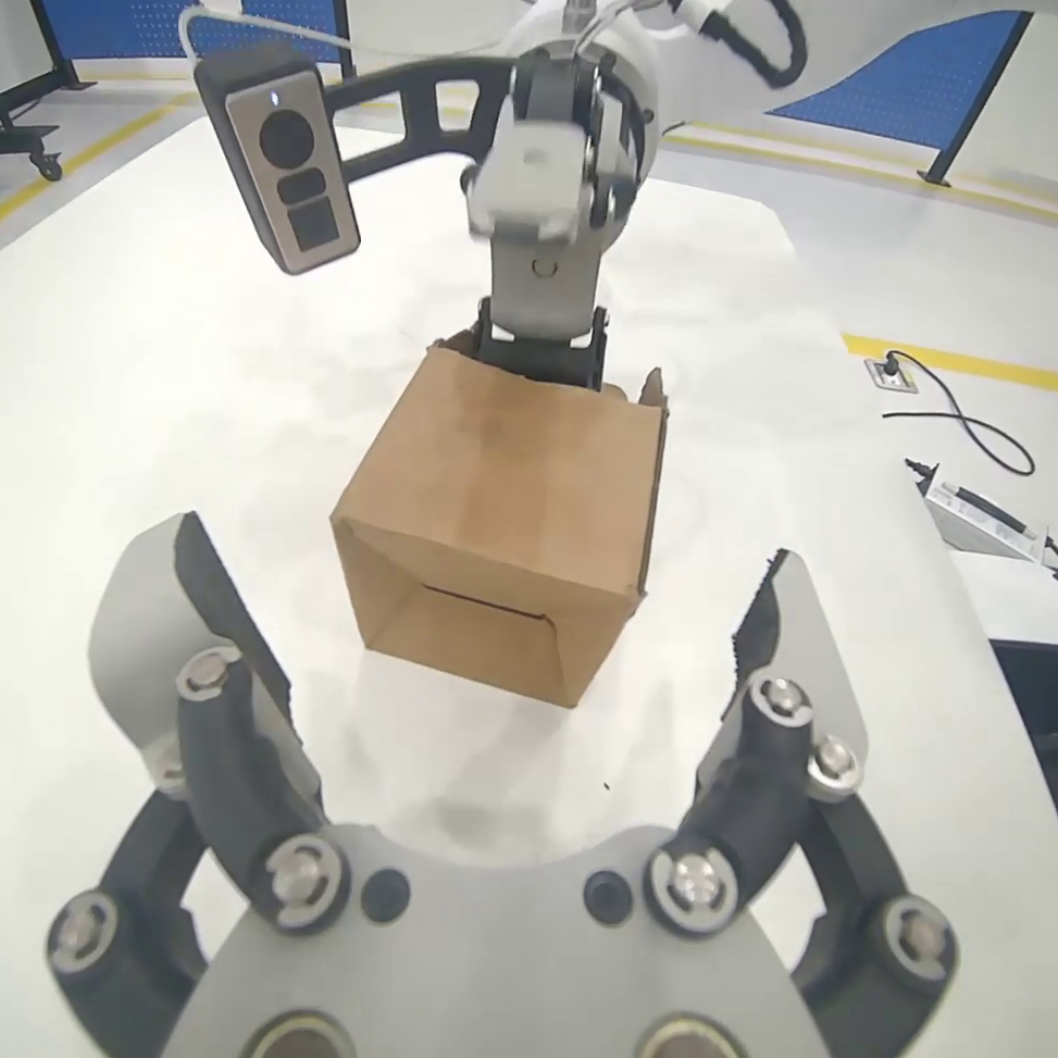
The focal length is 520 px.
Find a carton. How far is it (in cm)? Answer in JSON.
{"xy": [502, 488], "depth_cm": 14.4}
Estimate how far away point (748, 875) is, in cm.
5.8
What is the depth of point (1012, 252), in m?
2.05
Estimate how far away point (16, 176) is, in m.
1.78
